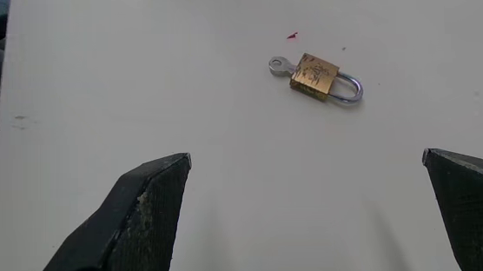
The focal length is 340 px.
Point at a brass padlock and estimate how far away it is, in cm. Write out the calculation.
Location: (314, 76)
Opposite edges: (272, 59), (362, 97)
Apparent size = √((362 − 272)² + (97 − 59)²) = 98 px
True size ≈ 5.9 cm
Depth = focal length × true size ÷ apparent size = 340 × 5.9 ÷ 98 = 20.5 cm
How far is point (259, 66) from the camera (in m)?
0.206
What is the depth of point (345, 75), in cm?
21.0
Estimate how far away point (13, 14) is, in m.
0.203
